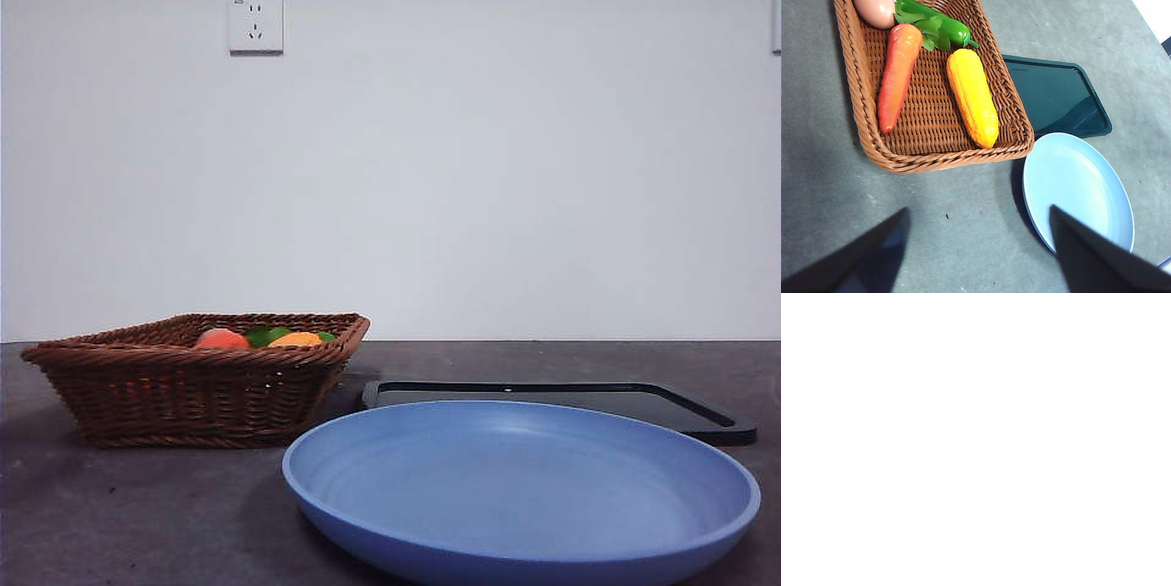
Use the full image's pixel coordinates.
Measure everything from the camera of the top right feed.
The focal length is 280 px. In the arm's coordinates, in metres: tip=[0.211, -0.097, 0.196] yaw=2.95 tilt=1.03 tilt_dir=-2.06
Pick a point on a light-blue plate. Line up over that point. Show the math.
Light-blue plate: at (1076, 186)
Going straight down, the gripper lands at: (896, 279)
Gap right in the image ~ 0.250 m
Gap up in the image ~ 0.146 m
Image right, in the arm's axes = (cos(yaw), sin(yaw)) = (cos(2.95), sin(2.95)) = (-0.982, 0.190)
Image up, in the arm's axes = (-sin(yaw), cos(yaw)) = (-0.190, -0.982)
Move = gap right * image right + gap up * image up = 0.250 * (-0.982, 0.190) + 0.146 * (-0.190, -0.982) = (-0.273, -0.096) m
Target = tip + move = (0.211, -0.097) + (-0.273, -0.096) = (-0.062, -0.193) m
Distance to move = sqrt((-0.273)**2 + (-0.096)**2) = 0.289 m
Lined up before the move (within 0.02 m)? 0.289 >= 0.02, so no
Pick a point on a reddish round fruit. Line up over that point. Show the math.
Reddish round fruit: at (876, 9)
Going straight down, the gripper lands at: (896, 279)
Gap right in the image ~ -0.086 m
Gap up in the image ~ 0.283 m
Image right, in the arm's axes = (cos(yaw), sin(yaw)) = (cos(2.95), sin(2.95)) = (-0.982, 0.190)
Image up, in the arm's axes = (-sin(yaw), cos(yaw)) = (-0.190, -0.982)
Move = gap right * image right + gap up * image up = -0.086 * (-0.982, 0.190) + 0.283 * (-0.190, -0.982) = (0.031, -0.294) m
Target = tip + move = (0.211, -0.097) + (0.031, -0.294) = (0.242, -0.391) m
Distance to move = sqrt(0.031**2 + (-0.294)**2) = 0.296 m
Lined up before the move (within 0.02 m)? 0.296 >= 0.02, so no
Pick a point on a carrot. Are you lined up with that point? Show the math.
Carrot: at (898, 70)
Going straight down, the gripper lands at: (896, 279)
Gap right in the image ~ -0.045 m
Gap up in the image ~ 0.203 m
Image right, in the arm's axes = (cos(yaw), sin(yaw)) = (cos(2.95), sin(2.95)) = (-0.982, 0.190)
Image up, in the arm's axes = (-sin(yaw), cos(yaw)) = (-0.190, -0.982)
Move = gap right * image right + gap up * image up = -0.045 * (-0.982, 0.190) + 0.203 * (-0.190, -0.982) = (0.006, -0.208) m
Target = tip + move = (0.211, -0.097) + (0.006, -0.208) = (0.217, -0.305) m
Distance to move = sqrt(0.006**2 + (-0.208)**2) = 0.208 m
Lined up (within 0.02 m)? 0.208 >= 0.02, so no
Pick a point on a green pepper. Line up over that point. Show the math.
Green pepper: at (936, 25)
Going straight down, the gripper lands at: (896, 279)
Gap right in the image ~ -0.012 m (as if seen from straight overhead; perspective puts the point's pixel right of the landing spot)
Gap up in the image ~ 0.297 m
Image right, in the arm's axes = (cos(yaw), sin(yaw)) = (cos(2.95), sin(2.95)) = (-0.982, 0.190)
Image up, in the arm's axes = (-sin(yaw), cos(yaw)) = (-0.190, -0.982)
Move = gap right * image right + gap up * image up = -0.012 * (-0.982, 0.190) + 0.297 * (-0.190, -0.982) = (-0.045, -0.294) m
Target = tip + move = (0.211, -0.097) + (-0.045, -0.294) = (0.166, -0.391) m
Distance to move = sqrt((-0.045)**2 + (-0.294)**2) = 0.297 m
Lined up before the move (within 0.02 m)? 0.297 >= 0.02, so no
